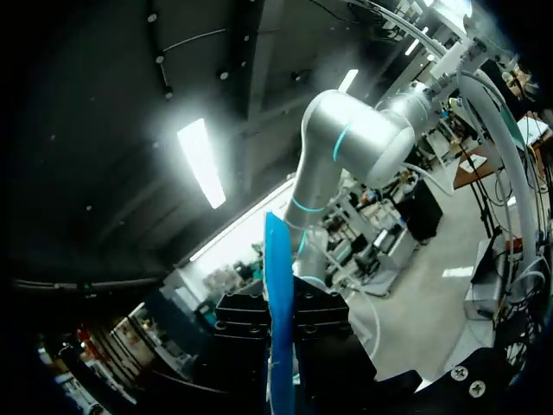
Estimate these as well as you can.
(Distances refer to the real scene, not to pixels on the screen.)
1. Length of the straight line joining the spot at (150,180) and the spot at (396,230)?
roughly 351 cm
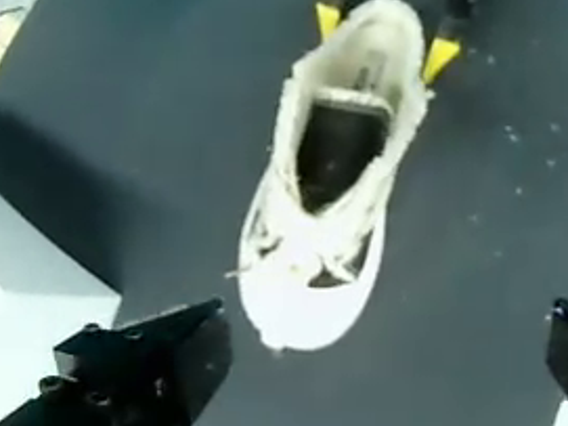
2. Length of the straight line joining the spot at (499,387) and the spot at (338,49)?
roughly 28 cm
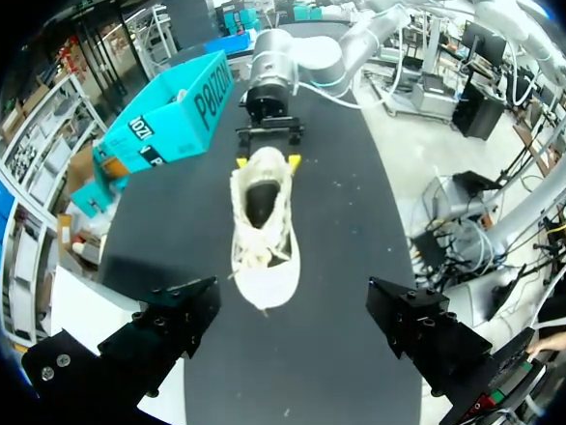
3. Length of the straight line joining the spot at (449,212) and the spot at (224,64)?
roughly 114 cm
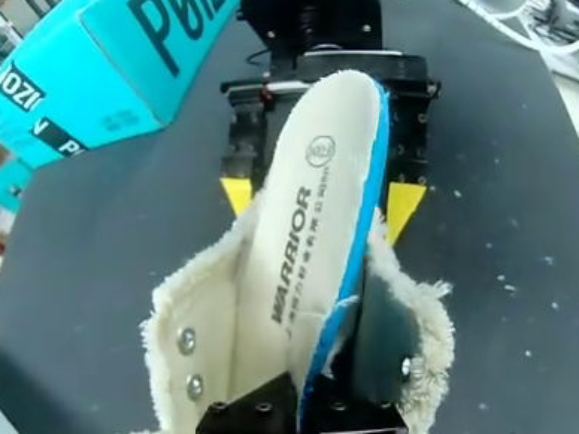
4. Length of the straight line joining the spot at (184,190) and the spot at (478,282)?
roughly 23 cm
